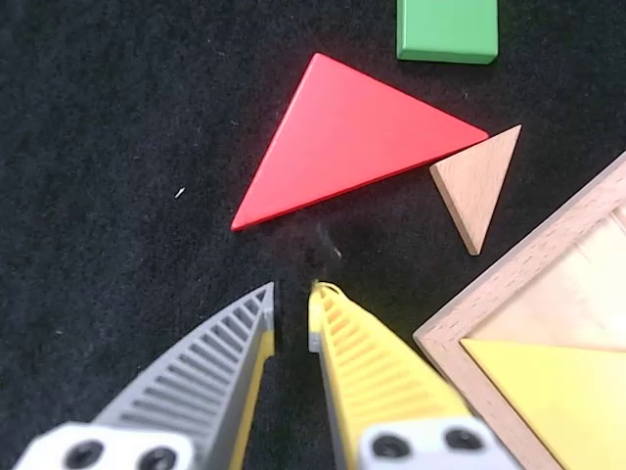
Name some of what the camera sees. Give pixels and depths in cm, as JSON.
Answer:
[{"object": "red triangle", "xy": [347, 142], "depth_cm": 14.8}, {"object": "green square", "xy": [447, 29], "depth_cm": 15.7}, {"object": "small wooden triangle", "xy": [479, 186], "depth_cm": 15.1}]

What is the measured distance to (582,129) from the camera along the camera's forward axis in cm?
16.3

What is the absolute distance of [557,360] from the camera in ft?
0.503

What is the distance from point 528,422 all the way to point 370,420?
0.099m

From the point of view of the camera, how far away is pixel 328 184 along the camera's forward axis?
0.147 m

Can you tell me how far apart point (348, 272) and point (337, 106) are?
0.185 ft

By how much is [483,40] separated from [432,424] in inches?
5.31

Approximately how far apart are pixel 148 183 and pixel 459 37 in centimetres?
11.9

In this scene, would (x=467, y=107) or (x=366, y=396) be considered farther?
(x=467, y=107)

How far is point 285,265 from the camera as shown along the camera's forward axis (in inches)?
6.01

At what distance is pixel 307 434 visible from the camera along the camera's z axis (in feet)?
0.485

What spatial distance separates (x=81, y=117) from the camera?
0.507ft

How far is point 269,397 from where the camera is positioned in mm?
149

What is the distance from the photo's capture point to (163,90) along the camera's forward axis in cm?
15.6

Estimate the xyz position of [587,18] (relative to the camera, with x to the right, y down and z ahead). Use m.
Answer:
(0.107, -0.080, 0.167)

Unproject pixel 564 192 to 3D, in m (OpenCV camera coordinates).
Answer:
(0.094, -0.013, 0.161)

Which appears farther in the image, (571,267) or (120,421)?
(571,267)

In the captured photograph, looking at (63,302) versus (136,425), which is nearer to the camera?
(136,425)
